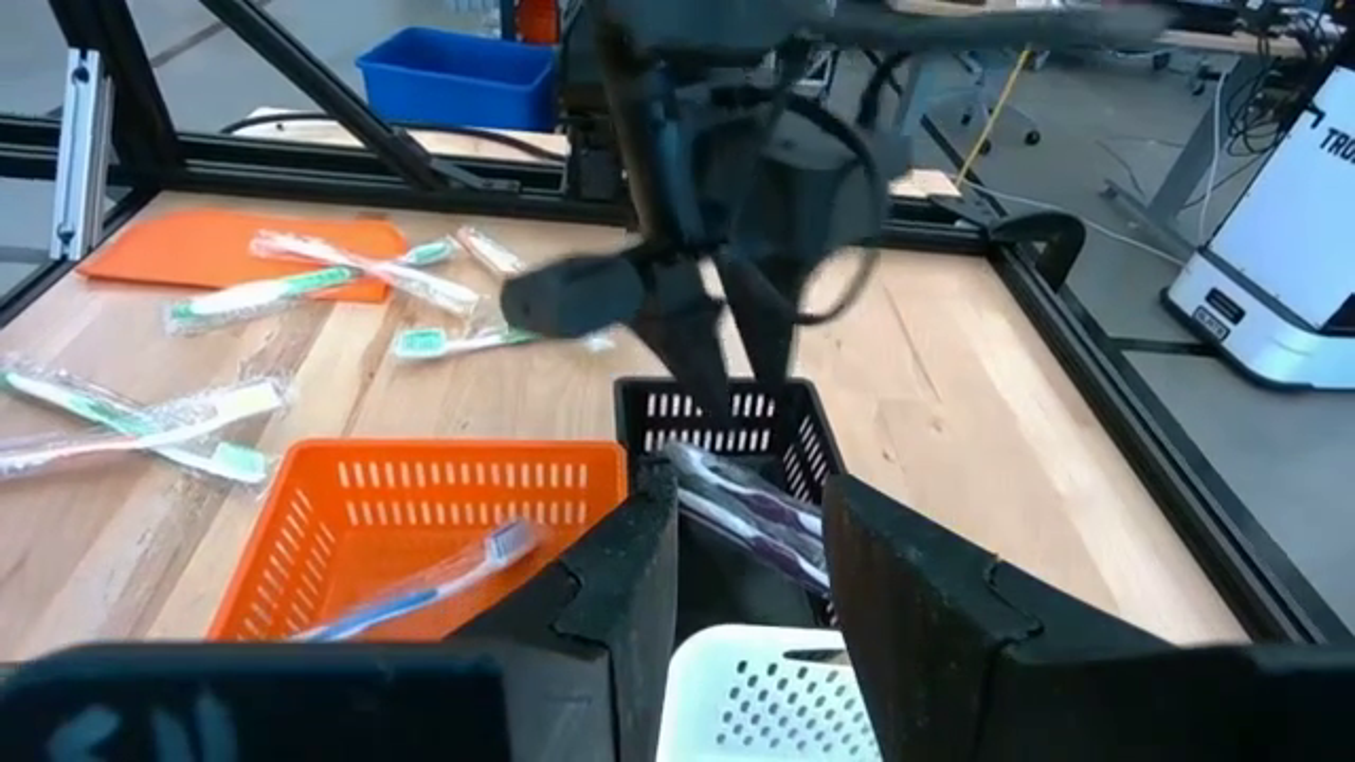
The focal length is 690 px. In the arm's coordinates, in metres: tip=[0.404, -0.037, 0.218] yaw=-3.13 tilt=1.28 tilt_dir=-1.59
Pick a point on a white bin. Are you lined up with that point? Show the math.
White bin: at (765, 688)
Where the gripper would land if lowered vertically: below the image
Error right in the image ≈ 0.034 m
Error up in the image ≈ 0.049 m
Image right, in the arm's axes = (cos(yaw), sin(yaw)) = (cos(-3.13), sin(-3.13)) = (-1.000, -0.012)
Image up, in the arm's axes = (-sin(yaw), cos(yaw)) = (0.012, -1.000)
Move = error right · image right + error up · image up = 0.034 · (-1.000, -0.012) + 0.049 · (0.012, -1.000) = (-0.033, -0.049) m
New position = tip + move = (0.404, -0.037) + (-0.033, -0.049) = (0.371, -0.086) m
Length of the move = √((-0.033)² + (-0.049)²) = 0.059 m
Lined up (within 0.02 m)? 0.059 ≥ 0.02, so no
